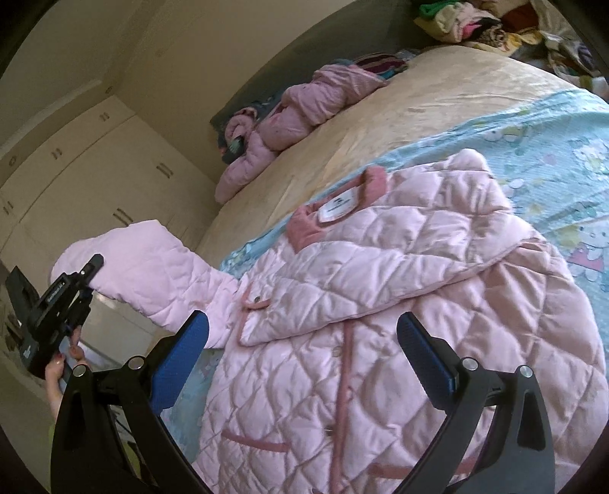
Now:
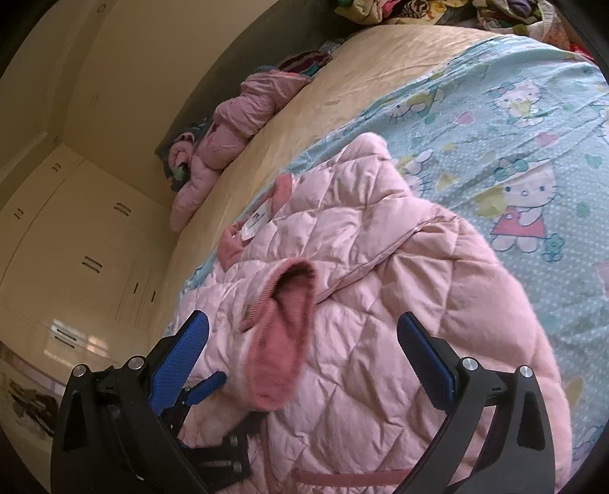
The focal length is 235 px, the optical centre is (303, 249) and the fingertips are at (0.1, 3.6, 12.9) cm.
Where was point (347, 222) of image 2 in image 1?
[460, 227]
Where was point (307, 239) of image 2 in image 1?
[417, 234]
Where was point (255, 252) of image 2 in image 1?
[349, 234]
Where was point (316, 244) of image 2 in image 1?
[429, 241]
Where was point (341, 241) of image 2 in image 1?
[456, 241]
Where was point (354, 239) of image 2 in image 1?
[468, 242]
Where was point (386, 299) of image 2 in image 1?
[491, 299]
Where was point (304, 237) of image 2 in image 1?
[414, 232]
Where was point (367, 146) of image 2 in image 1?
[476, 161]
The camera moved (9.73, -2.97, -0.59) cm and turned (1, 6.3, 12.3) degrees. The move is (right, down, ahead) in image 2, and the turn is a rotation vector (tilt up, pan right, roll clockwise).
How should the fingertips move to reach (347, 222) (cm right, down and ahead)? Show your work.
Same point in image 1: (460, 227)
Lens distortion: too large to triangulate
Estimated depth ≈ 25.1 cm
Right of the camera ≈ 4.9 cm
Down from the camera ≈ -2.9 cm
From the fingertips = (right, down, depth) - fingertips = (4.9, -2.9, 25.1) - (0.1, 3.6, 12.9) = (4.8, -6.5, 12.2) cm
If I closed now, would that point be between the fingertips? no
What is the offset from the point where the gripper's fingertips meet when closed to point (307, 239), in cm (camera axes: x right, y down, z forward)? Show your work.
Same point in image 1: (417, 234)
Lens distortion: too large to triangulate
Estimated depth ≈ 28.5 cm
Right of the camera = (x - centre x) × depth / focal length = (307 - 303) × 28.5 / 235 = 0.5 cm
Down from the camera = (y - centre y) × depth / focal length = (239 - 249) × 28.5 / 235 = -1.2 cm
From the fingertips = (right, down, depth) - fingertips = (0.5, -1.2, 28.5) - (0.1, 3.6, 12.9) = (0.4, -4.8, 15.6) cm
If I closed now, would that point be between the fingertips? no
